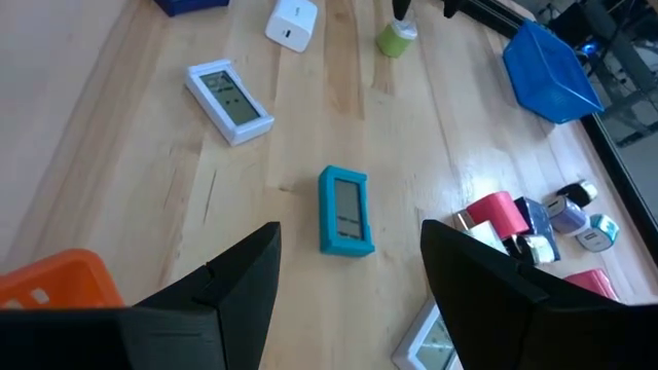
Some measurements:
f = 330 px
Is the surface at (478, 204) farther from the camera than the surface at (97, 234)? yes
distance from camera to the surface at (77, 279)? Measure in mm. 121mm
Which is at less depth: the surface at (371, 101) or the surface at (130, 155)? the surface at (130, 155)
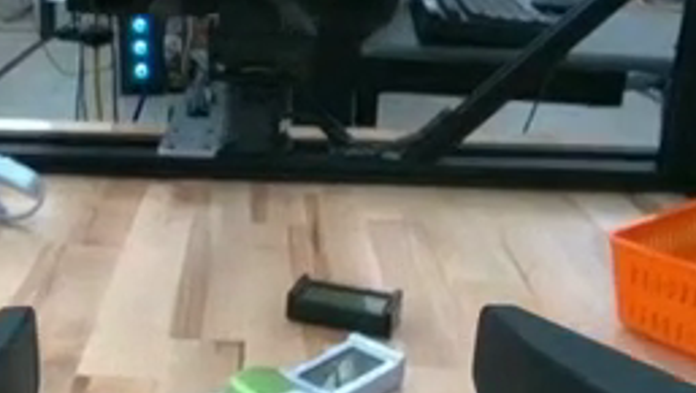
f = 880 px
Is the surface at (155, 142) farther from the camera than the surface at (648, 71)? no
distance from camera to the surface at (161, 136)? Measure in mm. 783mm
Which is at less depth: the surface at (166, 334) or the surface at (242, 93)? the surface at (166, 334)
